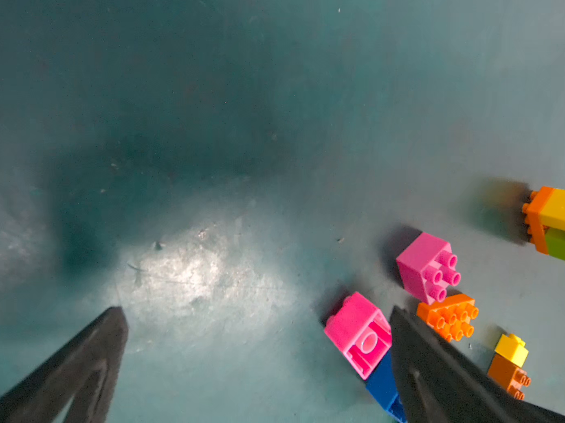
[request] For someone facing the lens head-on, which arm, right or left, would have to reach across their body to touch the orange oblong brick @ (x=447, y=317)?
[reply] Right.
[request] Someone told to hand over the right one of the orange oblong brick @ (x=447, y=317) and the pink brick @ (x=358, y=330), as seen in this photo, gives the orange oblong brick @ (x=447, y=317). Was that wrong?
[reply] No.
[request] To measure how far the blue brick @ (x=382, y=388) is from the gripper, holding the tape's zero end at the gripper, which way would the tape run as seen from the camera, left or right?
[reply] Right.
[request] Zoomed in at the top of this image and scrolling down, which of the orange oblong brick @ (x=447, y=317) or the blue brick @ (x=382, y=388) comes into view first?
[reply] The orange oblong brick.
